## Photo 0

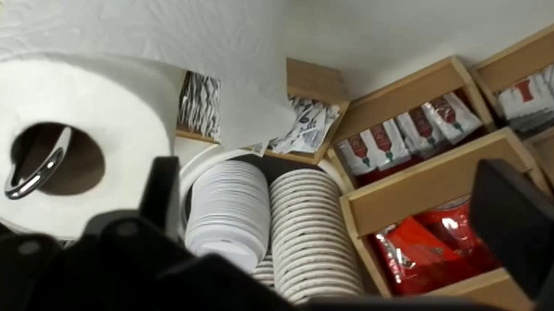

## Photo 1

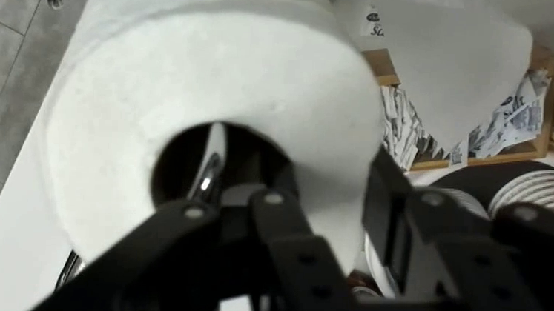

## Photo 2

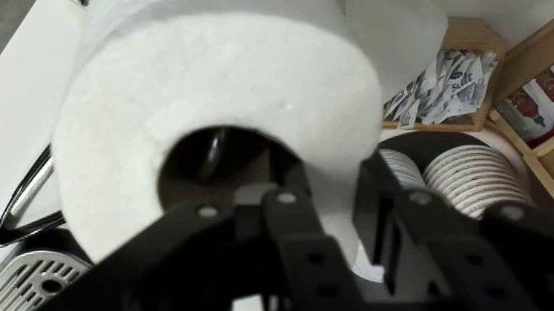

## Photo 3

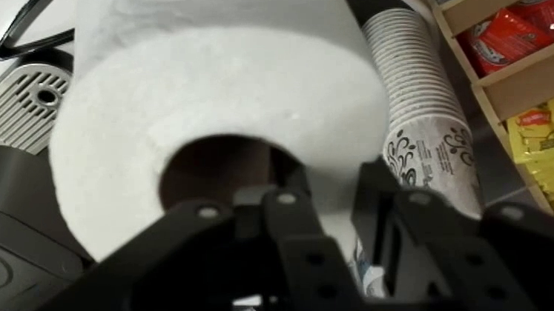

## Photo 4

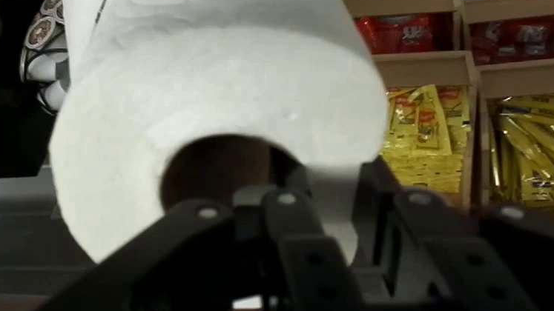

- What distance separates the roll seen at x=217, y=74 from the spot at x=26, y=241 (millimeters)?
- approx. 887 millimeters
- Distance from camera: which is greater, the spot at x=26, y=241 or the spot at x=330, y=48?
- the spot at x=26, y=241
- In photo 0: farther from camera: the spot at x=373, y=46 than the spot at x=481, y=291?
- yes
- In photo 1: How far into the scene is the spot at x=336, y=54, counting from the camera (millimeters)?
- approx. 141 millimeters
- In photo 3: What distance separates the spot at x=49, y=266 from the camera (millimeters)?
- approx. 558 millimeters
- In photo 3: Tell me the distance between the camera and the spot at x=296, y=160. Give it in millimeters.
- approx. 151 millimeters
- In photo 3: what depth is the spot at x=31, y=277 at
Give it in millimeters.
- approx. 562 millimeters
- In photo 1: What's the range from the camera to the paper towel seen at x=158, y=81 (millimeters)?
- approx. 140 millimeters
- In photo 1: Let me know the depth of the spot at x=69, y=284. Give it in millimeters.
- approx. 95 millimeters
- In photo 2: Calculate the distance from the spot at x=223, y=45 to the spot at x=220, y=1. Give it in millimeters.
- approx. 11 millimeters
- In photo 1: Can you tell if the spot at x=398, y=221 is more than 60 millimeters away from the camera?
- yes
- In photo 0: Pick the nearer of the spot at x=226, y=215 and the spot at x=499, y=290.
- the spot at x=499, y=290
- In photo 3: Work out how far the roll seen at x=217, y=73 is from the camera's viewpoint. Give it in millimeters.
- approx. 135 millimeters
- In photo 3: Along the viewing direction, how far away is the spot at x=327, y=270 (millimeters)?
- approx. 97 millimeters
